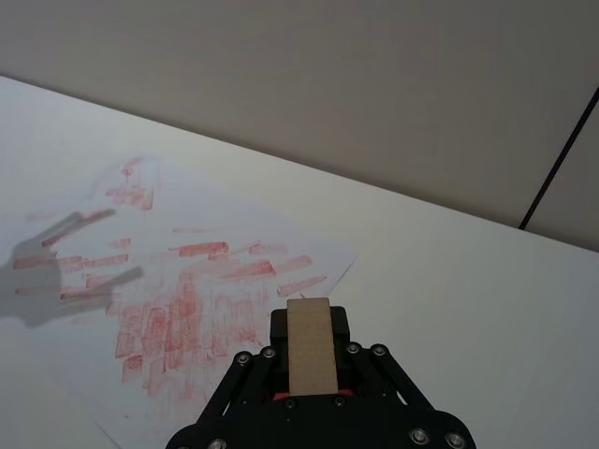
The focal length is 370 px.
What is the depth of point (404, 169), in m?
0.361
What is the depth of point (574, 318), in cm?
26.1
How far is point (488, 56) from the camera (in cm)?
26.1
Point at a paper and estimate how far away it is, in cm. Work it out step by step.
Pixel: (156, 276)
Edges: (52, 371), (234, 197)
Size in the image = sqrt((234 - 52)^2 + (371 - 197)^2) = 252 px
Physical size: about 20.0 cm
Distance from the camera = focal length * physical size / size in the image = 370 * 20.0 / 252 = 29.4 cm
